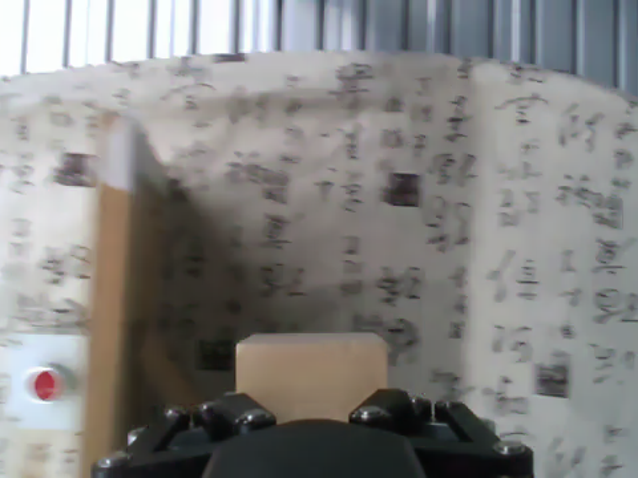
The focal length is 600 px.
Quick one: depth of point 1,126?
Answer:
50.5 cm
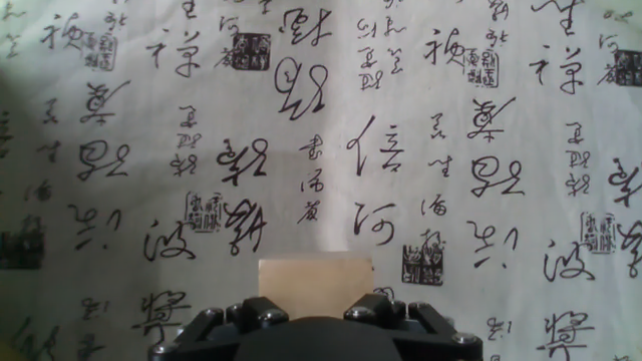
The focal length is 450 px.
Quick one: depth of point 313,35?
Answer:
36.7 cm
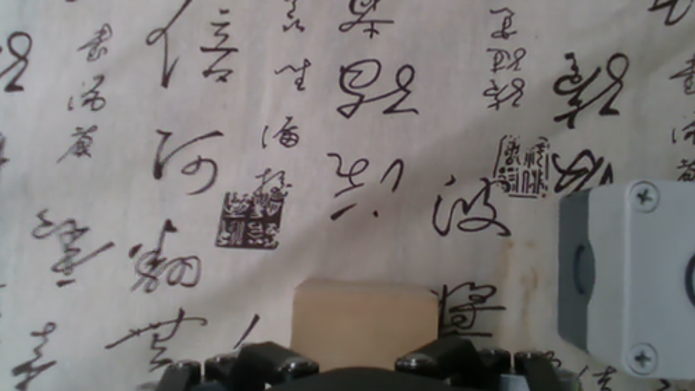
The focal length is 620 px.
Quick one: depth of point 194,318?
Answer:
30.8 cm
